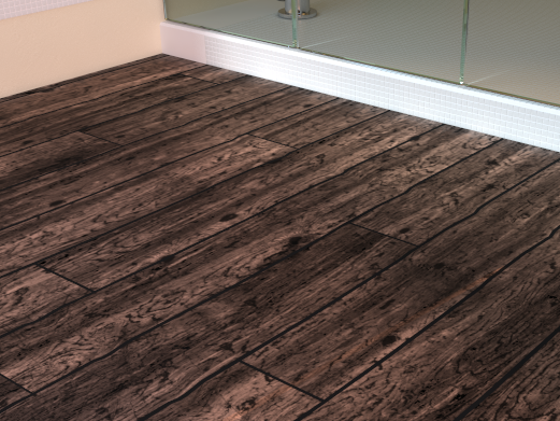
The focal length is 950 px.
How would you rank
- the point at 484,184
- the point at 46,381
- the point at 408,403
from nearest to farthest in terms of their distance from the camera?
the point at 408,403
the point at 46,381
the point at 484,184

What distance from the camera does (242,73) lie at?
3.50 m

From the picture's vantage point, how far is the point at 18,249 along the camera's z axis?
7.48 feet

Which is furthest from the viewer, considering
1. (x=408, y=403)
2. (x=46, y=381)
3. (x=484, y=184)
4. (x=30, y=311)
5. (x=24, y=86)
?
(x=24, y=86)

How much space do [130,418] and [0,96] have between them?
1902mm

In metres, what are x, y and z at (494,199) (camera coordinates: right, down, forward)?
(0.56, -0.03, 2.44)

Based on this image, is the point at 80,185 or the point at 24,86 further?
the point at 24,86

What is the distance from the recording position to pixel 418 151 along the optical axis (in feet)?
9.06

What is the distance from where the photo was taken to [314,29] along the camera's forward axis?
127 inches

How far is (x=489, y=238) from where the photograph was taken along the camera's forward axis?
7.37ft

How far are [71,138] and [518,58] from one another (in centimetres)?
136

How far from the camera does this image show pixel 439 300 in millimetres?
1996

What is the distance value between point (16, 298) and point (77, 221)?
0.37m

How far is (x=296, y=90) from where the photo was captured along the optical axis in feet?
10.8

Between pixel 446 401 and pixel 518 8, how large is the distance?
139 cm

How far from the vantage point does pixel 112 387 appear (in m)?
1.78

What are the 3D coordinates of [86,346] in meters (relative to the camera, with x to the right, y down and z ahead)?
(-0.37, 0.26, 1.90)

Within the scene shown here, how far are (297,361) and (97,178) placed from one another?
3.45 ft

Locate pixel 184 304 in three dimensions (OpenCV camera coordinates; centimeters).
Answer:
(-20, 20, 203)

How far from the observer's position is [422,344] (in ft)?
6.09

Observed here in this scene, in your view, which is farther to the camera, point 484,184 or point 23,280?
point 484,184

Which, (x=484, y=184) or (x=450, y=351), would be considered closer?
(x=450, y=351)

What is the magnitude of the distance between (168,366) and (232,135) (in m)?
1.22
